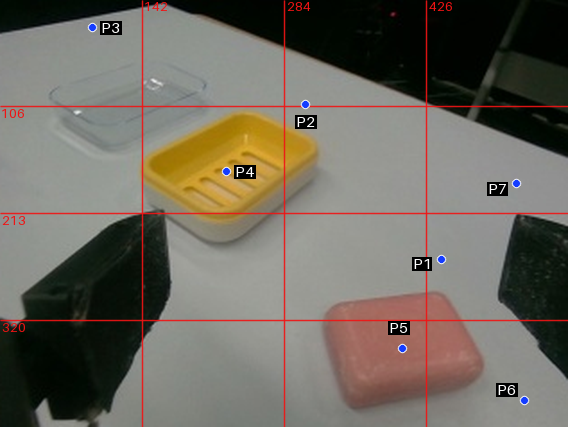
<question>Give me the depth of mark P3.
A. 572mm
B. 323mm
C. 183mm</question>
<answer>A.</answer>
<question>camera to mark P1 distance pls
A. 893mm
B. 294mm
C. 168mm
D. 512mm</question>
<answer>B.</answer>
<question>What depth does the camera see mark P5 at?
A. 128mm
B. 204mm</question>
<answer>B.</answer>
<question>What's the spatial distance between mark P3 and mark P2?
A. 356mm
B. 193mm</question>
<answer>A.</answer>
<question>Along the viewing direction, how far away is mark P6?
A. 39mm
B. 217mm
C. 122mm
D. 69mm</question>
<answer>B.</answer>
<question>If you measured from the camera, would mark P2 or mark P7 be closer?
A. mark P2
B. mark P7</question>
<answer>B.</answer>
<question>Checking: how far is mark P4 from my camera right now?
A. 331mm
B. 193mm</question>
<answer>A.</answer>
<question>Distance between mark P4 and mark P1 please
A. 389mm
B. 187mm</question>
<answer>B.</answer>
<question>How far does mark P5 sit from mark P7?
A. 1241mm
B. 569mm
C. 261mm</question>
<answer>C.</answer>
